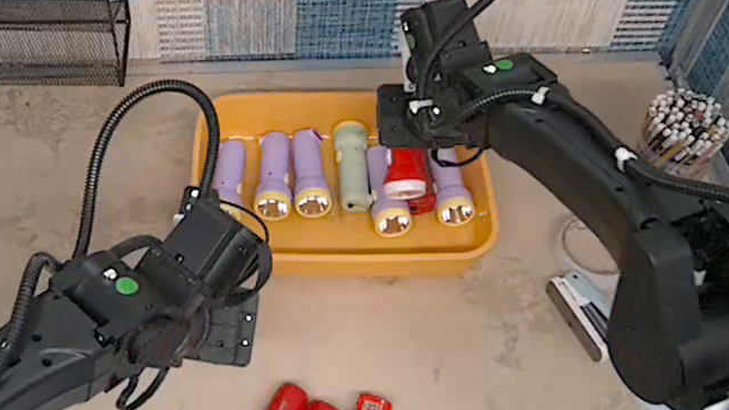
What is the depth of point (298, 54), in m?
1.26
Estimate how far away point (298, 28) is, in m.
1.23
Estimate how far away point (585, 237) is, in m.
1.03
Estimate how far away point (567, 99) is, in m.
0.68
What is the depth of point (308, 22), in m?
1.21
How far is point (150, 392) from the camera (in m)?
0.70
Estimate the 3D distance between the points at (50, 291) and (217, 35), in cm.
72.6
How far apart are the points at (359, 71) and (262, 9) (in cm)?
17.1
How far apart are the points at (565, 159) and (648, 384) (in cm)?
16.6
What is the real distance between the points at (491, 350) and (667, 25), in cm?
58.8
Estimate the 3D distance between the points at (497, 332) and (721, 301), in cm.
40.6
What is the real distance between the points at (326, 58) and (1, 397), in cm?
85.4
